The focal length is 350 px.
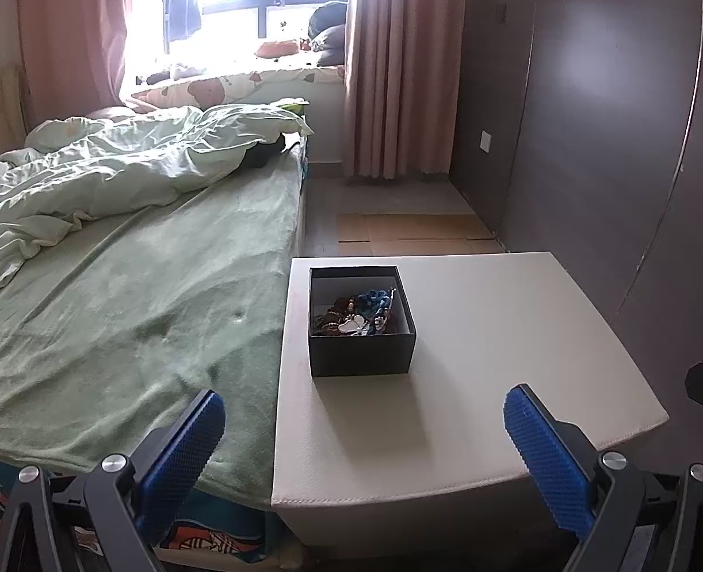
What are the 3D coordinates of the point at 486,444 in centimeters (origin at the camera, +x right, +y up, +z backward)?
(12.6, -14.9, -29.2)

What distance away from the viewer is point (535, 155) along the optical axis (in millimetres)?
1076

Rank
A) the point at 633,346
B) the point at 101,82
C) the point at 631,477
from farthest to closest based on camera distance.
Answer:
the point at 101,82 → the point at 633,346 → the point at 631,477

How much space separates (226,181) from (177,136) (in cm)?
51.0

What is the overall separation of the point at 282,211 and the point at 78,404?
0.509m

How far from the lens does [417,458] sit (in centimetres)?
28.5

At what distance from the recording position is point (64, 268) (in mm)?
515

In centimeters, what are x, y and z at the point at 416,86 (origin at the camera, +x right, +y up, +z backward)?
(32.3, 101.1, -157.3)

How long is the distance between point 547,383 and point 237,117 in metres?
0.943

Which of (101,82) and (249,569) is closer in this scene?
(249,569)

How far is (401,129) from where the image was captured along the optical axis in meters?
1.692

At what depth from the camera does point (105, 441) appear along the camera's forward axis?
0.272 metres

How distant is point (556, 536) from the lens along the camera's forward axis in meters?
0.510

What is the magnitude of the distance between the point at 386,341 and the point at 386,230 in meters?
1.213

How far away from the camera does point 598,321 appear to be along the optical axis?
0.415 metres

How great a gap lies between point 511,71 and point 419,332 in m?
1.274

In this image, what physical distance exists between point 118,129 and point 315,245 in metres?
0.923

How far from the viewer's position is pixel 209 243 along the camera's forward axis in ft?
1.882

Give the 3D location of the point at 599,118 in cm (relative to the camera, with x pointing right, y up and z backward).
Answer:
(68.0, 46.7, -72.0)

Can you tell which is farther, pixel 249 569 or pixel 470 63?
pixel 470 63

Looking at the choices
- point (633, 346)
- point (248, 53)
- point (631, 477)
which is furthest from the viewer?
point (248, 53)

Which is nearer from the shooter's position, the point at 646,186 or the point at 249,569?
the point at 249,569

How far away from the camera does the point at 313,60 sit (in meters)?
1.682
